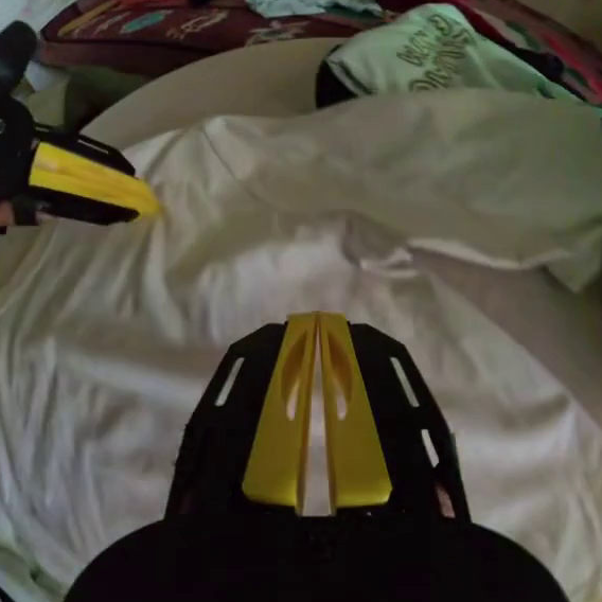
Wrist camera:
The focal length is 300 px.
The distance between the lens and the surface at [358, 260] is 10 inches.
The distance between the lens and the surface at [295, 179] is 12 inches.
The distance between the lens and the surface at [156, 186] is 12 inches.
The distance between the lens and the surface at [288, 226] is 11 inches.
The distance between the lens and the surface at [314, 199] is 11 inches.
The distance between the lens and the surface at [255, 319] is 10 inches.
